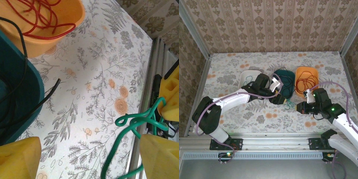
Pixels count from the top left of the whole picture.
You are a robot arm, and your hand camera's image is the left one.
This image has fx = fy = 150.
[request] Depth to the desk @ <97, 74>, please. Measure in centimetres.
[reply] 31.8cm.
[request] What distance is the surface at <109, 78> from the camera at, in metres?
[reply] 0.335m.
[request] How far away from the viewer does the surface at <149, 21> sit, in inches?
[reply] 21.6in.
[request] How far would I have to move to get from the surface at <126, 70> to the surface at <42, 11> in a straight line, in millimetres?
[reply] 239mm.
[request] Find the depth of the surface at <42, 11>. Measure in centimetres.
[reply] 28.7cm.
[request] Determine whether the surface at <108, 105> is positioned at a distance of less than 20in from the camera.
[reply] Yes.
